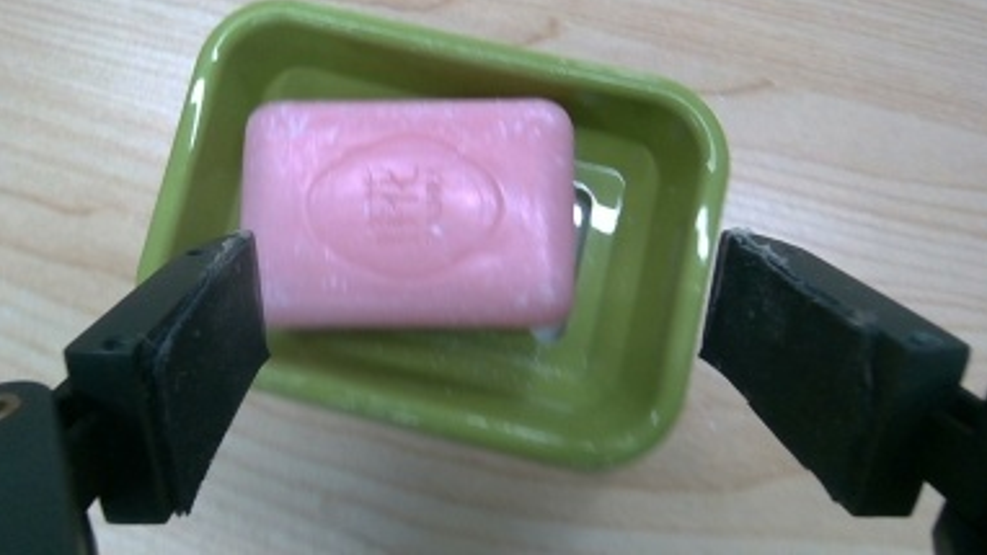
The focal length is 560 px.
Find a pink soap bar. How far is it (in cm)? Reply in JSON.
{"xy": [406, 194], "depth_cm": 11.6}
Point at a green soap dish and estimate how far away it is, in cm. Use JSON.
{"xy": [569, 398], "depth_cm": 14.9}
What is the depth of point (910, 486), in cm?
6.6
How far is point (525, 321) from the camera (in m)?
0.12
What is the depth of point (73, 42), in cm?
17.0
